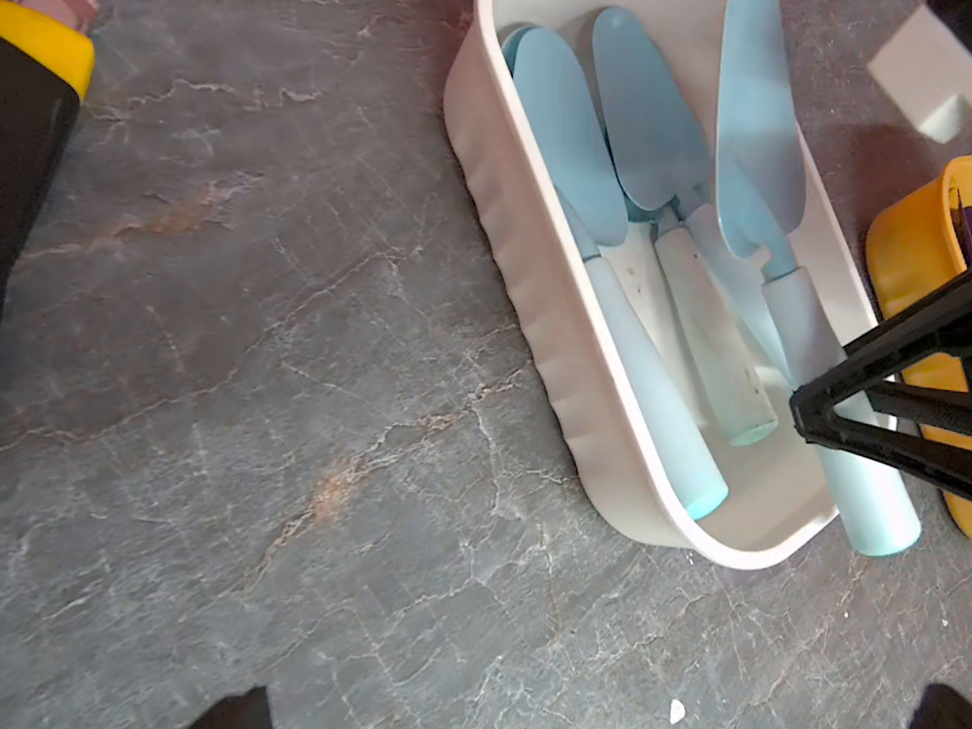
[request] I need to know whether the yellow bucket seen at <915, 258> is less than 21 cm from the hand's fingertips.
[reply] No
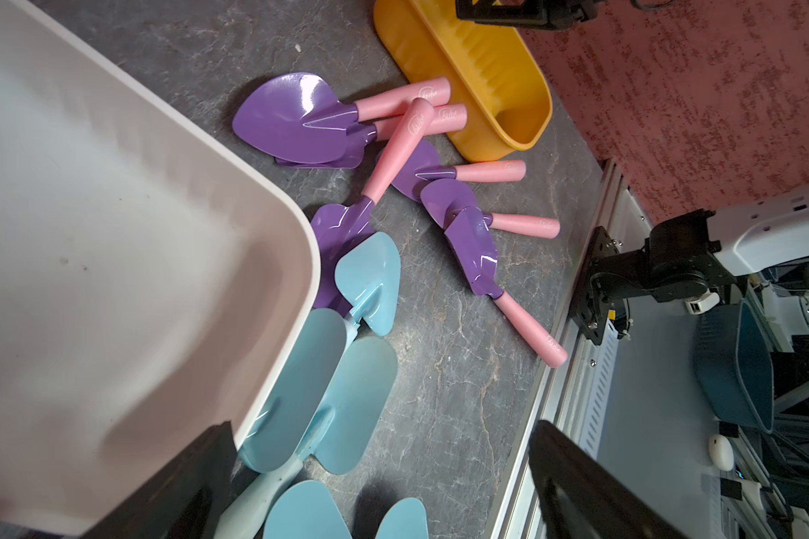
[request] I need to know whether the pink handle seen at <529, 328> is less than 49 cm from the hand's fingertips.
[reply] Yes
